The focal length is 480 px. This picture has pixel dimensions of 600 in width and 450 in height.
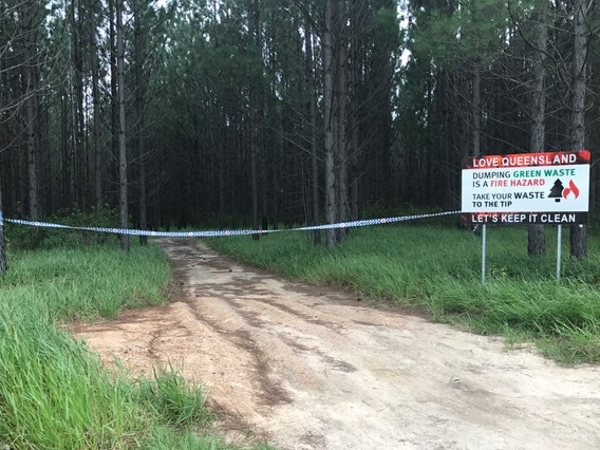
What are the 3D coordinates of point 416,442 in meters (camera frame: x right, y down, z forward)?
(0.76, 1.42, 3.17)

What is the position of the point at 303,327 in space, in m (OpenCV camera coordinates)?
(0.05, 1.30, 6.11)

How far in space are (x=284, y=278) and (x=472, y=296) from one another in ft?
17.8

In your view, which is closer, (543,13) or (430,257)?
(543,13)

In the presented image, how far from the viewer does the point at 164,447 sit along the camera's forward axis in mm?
2674

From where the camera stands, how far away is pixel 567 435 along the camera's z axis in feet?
10.8

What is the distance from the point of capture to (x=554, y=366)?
466cm

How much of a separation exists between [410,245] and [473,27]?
617cm

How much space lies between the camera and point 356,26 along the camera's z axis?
1421 cm

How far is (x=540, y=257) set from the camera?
9.12 metres

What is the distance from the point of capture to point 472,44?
960 centimetres

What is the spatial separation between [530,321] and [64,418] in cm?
521

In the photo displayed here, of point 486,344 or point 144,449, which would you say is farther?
point 486,344

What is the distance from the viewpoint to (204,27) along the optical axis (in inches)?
961

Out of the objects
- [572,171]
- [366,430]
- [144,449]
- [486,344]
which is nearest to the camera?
[144,449]

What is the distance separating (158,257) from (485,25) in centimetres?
1055

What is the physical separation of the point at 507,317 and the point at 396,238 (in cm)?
1034

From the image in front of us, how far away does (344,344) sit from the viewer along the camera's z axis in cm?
537

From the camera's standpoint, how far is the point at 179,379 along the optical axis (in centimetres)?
363

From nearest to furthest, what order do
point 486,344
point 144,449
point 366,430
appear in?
point 144,449 → point 366,430 → point 486,344

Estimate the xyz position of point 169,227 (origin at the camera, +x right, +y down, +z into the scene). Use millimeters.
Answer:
(-10313, 209, 38001)

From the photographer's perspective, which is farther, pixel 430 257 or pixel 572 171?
pixel 430 257

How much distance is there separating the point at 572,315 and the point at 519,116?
21614 millimetres
